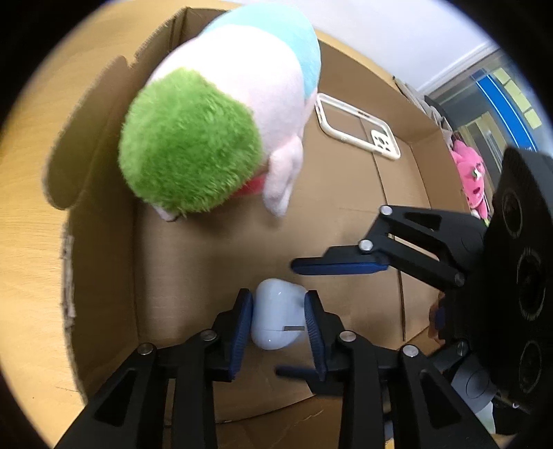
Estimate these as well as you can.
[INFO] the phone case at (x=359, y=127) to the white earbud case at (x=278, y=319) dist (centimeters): 27
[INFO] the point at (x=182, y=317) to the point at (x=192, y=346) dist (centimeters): 5
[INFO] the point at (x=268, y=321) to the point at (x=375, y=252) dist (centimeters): 8
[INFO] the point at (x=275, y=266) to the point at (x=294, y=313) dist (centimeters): 5
